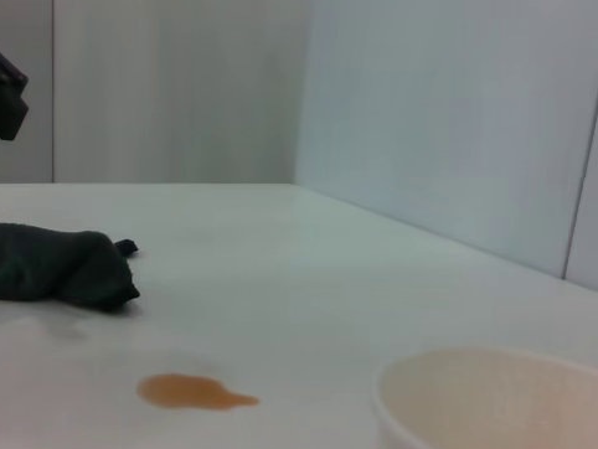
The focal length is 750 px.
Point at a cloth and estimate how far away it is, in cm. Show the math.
Pixel: (13, 262)
Edges: (22, 300), (30, 226)
Span in pixels = sqrt((30 - 22)^2 + (300 - 226)^2) = 74 px
Actual span: about 4.3 cm
Distance from the camera = focal length * actual span / span in pixels = 750 * 4.3 / 74 = 43.6 cm
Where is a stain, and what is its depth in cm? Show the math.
Pixel: (173, 391)
Edges: (138, 389), (243, 394)
Span in pixels = sqrt((243 - 138)^2 + (394 - 389)^2) = 105 px
Actual span: about 4.9 cm
Distance from the camera = focal length * actual span / span in pixels = 750 * 4.9 / 105 = 35.0 cm
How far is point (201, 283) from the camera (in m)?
0.508
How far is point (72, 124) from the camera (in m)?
1.517
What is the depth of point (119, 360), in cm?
37.6
